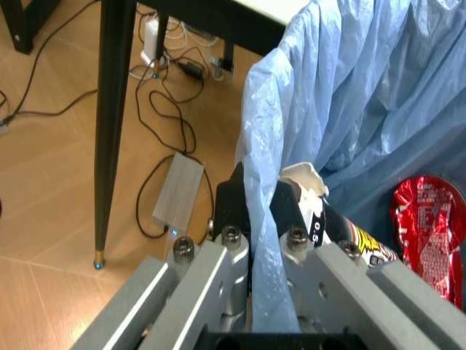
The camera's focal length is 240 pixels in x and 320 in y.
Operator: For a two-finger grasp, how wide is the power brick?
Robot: about 129 mm
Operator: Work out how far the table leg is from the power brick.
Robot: about 513 mm
